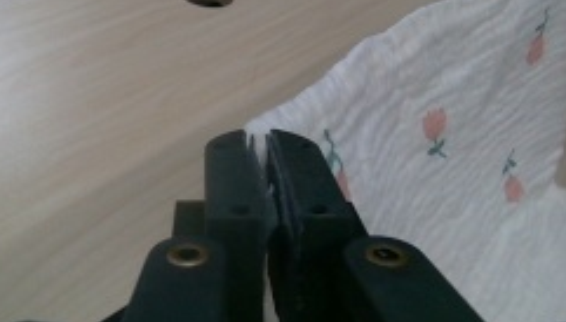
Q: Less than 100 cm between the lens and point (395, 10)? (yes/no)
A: yes
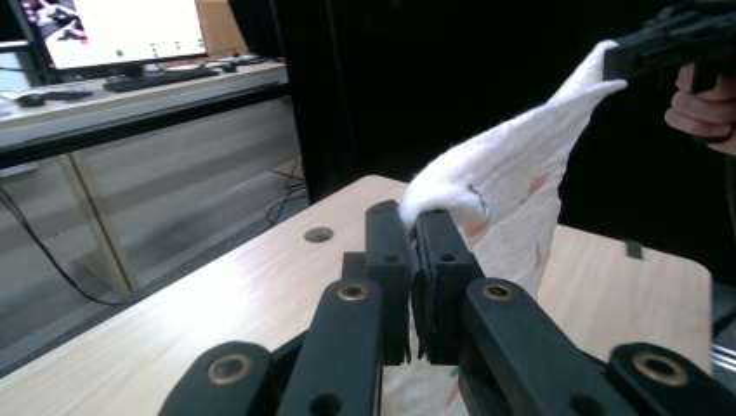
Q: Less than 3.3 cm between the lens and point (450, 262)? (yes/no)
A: no
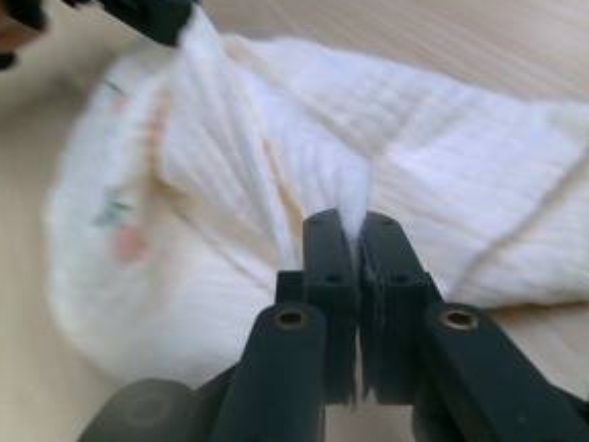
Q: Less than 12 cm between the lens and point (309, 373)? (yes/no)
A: yes
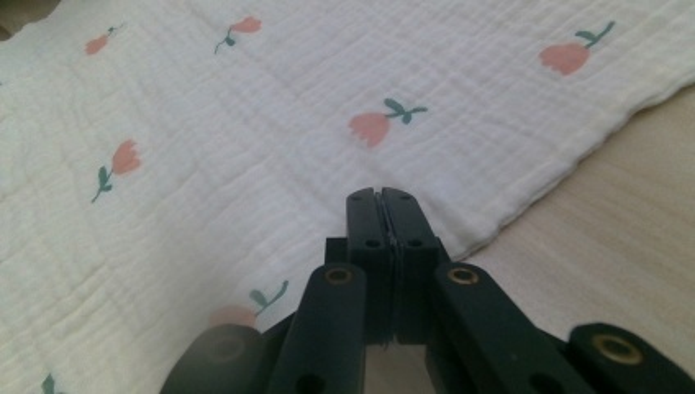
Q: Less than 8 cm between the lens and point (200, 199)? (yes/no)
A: no
